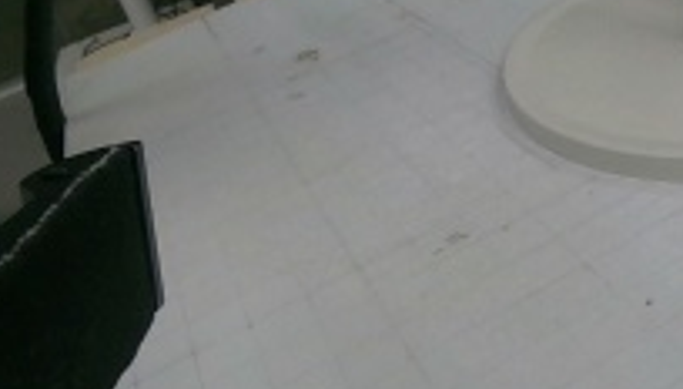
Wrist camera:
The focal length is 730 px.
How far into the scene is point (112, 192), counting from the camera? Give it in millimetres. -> 85
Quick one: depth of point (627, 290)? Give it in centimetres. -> 24.3
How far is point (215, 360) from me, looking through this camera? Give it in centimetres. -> 28.7
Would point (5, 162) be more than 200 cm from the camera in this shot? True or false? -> True.
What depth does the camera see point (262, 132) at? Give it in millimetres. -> 426
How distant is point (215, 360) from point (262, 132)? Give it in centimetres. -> 17.0
